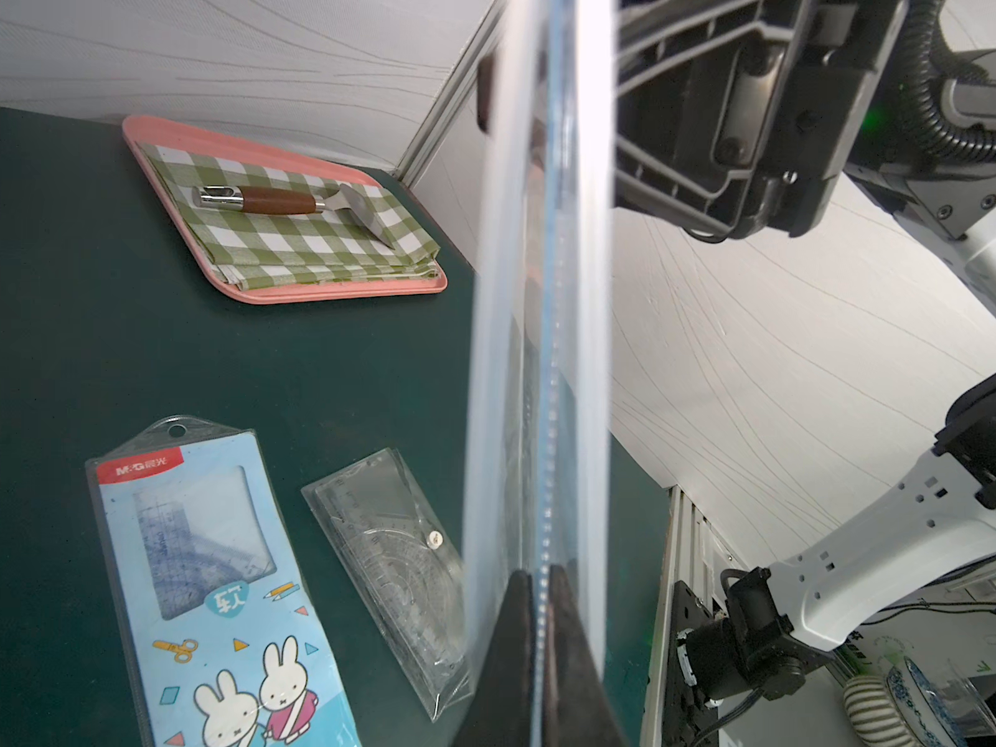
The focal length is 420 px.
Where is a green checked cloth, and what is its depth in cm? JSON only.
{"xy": [263, 250], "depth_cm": 40.4}
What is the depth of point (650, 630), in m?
0.48
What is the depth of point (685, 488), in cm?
75.2
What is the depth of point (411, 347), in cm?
48.6
